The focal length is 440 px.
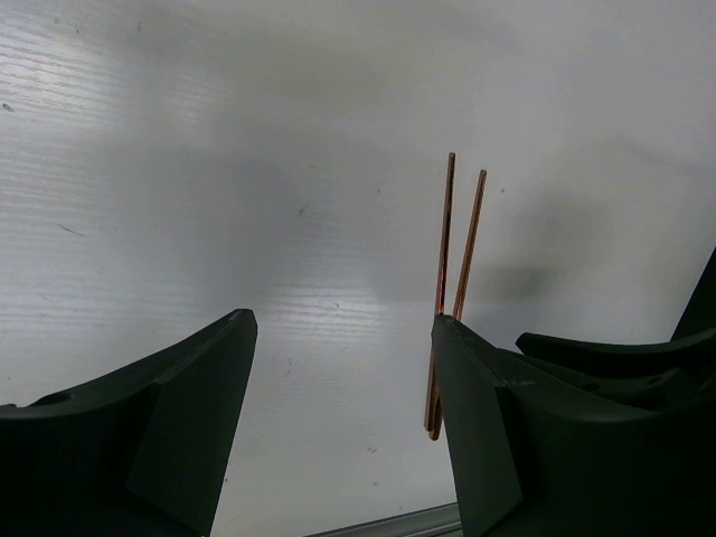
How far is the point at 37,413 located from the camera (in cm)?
5.9

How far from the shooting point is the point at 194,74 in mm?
207

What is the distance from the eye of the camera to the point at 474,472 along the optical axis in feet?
0.314

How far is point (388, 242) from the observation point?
0.288 m

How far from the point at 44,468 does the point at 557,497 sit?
6.7 cm

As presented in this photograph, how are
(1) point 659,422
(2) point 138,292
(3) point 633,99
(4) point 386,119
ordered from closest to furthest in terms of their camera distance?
(1) point 659,422 → (2) point 138,292 → (4) point 386,119 → (3) point 633,99

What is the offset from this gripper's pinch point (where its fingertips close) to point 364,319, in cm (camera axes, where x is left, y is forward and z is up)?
(-1.0, 15.4, -1.5)

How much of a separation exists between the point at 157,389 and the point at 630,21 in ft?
1.235

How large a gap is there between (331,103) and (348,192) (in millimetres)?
51

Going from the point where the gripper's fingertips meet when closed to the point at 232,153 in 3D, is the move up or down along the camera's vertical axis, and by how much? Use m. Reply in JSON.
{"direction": "up", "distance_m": 0.078}

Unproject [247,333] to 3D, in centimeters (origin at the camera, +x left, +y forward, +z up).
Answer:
(3.6, 14.5, -2.0)

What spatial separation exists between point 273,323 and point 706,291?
477 millimetres

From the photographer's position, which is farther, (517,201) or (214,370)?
(517,201)

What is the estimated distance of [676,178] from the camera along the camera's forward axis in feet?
1.292

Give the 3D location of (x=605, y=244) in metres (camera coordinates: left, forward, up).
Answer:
(-0.219, 0.385, 0.025)

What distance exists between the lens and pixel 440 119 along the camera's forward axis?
27.0cm

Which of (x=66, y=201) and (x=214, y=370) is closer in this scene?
(x=214, y=370)

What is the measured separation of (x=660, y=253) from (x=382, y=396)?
1.029ft

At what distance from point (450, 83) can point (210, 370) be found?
0.228 metres

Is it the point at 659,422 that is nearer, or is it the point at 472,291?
the point at 659,422

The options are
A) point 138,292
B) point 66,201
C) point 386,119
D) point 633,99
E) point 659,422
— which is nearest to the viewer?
point 659,422

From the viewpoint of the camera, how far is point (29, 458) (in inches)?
1.98

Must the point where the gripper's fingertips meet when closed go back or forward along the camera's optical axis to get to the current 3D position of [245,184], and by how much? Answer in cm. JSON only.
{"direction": "forward", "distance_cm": 8.6}

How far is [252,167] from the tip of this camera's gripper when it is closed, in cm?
12.2

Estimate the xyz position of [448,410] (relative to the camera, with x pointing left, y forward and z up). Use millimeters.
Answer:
(-25, 124, -39)

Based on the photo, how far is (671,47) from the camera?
1.085 feet

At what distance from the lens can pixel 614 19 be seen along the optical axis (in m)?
0.299
